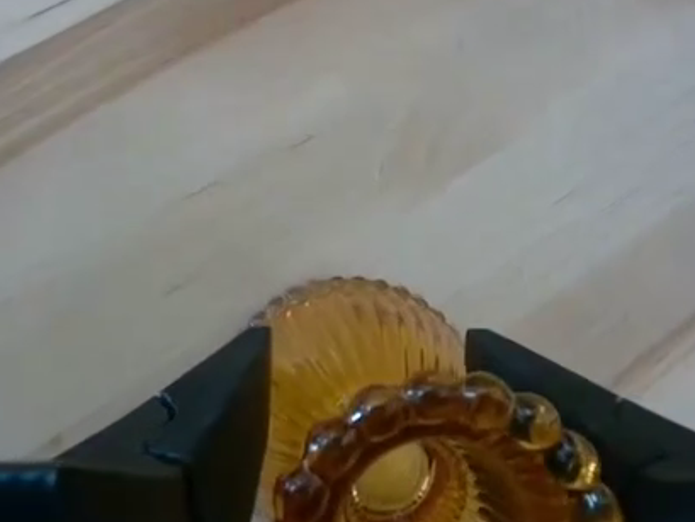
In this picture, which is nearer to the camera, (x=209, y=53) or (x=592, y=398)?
(x=592, y=398)

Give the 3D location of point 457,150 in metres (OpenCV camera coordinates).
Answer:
(0.029, -0.029, 0.146)

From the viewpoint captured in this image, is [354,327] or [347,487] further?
[354,327]

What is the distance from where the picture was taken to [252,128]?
0.135 metres

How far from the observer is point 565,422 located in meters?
0.073

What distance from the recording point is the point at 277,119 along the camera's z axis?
0.447 feet

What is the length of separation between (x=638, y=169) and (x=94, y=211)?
14.5 centimetres

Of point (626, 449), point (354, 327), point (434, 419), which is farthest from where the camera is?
point (354, 327)

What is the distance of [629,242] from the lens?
0.156 m

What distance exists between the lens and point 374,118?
0.141 m

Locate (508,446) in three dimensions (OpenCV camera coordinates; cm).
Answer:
(2.4, 2.8, 8.5)

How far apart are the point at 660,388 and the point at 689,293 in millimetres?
28

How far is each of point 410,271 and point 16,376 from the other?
0.322 feet

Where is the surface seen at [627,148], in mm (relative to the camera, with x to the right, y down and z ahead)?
(78, -31, 156)

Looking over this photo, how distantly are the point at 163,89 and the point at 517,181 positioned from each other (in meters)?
0.094

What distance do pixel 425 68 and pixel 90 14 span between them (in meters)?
0.084

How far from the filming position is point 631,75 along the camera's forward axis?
6.17 inches

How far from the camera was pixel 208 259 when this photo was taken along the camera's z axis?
0.435 ft

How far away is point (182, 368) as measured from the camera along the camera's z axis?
0.131 meters

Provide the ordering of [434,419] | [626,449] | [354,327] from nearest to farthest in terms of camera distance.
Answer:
[626,449]
[434,419]
[354,327]

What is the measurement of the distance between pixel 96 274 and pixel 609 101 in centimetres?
14.3

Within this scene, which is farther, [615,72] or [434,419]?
[615,72]

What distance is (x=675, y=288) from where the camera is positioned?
0.159 meters
